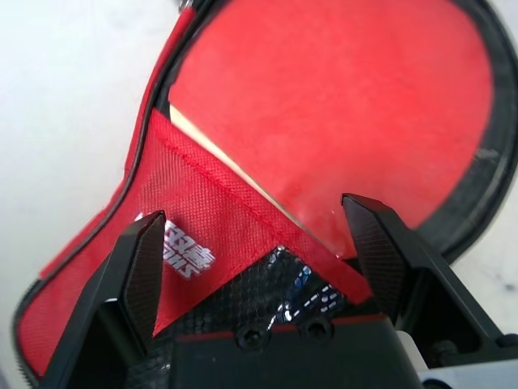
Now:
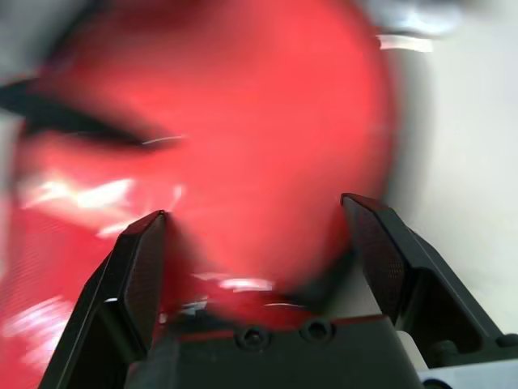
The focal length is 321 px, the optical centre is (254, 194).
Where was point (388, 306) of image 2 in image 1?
on the gripper
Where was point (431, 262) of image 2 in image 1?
on the gripper
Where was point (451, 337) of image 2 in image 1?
on the gripper
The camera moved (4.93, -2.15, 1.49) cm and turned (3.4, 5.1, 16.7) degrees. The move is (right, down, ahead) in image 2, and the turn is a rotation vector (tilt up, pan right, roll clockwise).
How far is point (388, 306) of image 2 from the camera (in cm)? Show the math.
Same point in image 1: it moves with the camera, so can't triangulate
Estimated depth ≈ 9.6 cm
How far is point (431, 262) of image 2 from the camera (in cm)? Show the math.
Same point in image 1: it moves with the camera, so can't triangulate
Estimated depth ≈ 8.4 cm
